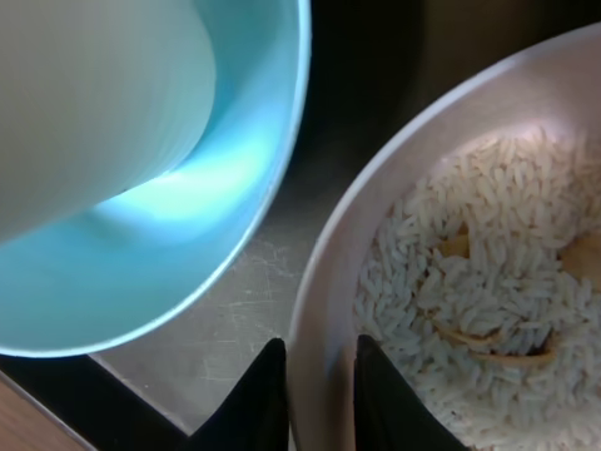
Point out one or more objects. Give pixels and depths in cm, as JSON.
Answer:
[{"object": "cream-white bowl", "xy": [348, 269], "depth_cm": 9.9}]

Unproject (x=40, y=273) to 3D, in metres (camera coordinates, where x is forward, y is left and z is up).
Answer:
(0.103, 0.065, -0.012)

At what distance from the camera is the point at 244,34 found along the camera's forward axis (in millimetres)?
108

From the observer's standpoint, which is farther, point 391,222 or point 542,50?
point 391,222

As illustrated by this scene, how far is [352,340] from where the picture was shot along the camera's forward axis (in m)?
0.103

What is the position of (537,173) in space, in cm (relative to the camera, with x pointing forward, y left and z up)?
(9.6, -5.8, 1.3)

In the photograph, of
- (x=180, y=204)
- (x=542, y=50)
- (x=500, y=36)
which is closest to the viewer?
(x=542, y=50)

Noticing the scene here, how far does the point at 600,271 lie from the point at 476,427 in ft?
0.158

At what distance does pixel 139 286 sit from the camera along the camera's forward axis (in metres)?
0.100

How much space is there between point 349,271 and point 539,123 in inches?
2.25

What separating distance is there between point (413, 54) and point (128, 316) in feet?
0.305

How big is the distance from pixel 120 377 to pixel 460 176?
126 millimetres

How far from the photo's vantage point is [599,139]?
9.4 cm

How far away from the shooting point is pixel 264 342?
0.128 m

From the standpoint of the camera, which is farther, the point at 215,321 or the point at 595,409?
the point at 215,321

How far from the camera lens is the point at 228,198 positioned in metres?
0.116

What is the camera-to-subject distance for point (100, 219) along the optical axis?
0.124 meters

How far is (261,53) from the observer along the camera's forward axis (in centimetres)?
10.7
